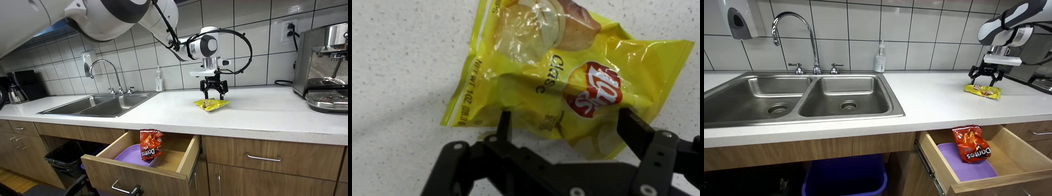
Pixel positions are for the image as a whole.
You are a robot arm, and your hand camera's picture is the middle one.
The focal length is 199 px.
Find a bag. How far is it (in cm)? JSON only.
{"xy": [520, 90], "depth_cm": 13.8}
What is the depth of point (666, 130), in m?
0.121
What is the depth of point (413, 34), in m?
0.154
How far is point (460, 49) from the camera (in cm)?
15.8
